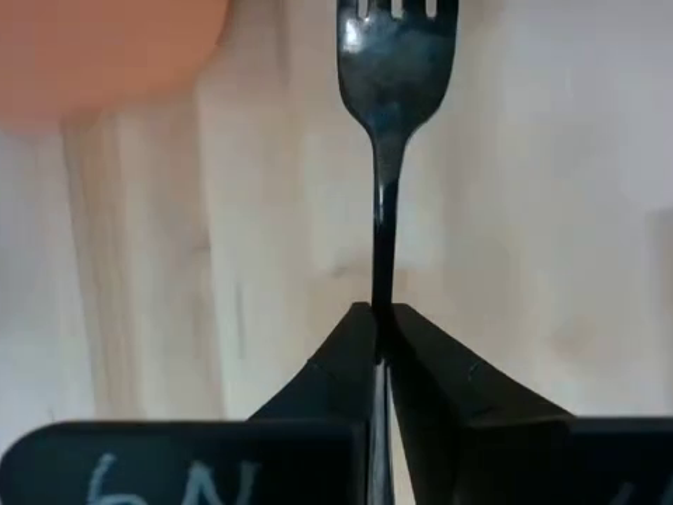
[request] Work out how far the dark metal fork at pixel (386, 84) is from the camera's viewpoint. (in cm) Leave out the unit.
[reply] 8.8
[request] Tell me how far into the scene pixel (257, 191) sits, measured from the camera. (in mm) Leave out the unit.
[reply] 199
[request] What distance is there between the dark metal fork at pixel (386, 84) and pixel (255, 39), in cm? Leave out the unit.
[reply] 13.3
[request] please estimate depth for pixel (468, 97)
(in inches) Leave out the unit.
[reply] 6.9
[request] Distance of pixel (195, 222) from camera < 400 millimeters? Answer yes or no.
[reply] Yes
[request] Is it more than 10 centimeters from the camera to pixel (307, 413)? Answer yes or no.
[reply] No
